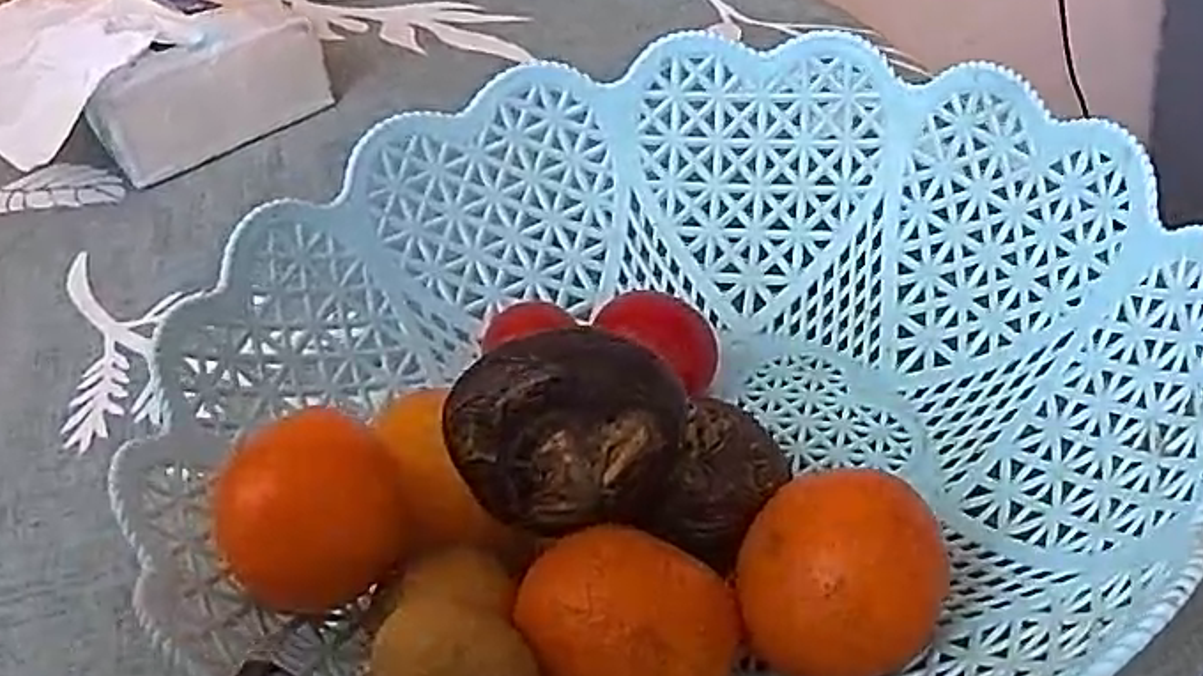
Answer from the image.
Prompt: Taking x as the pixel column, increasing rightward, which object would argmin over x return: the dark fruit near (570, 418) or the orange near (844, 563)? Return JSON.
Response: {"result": "the dark fruit"}

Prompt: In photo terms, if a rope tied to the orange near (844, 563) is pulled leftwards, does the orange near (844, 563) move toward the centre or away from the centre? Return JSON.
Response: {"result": "toward the centre"}

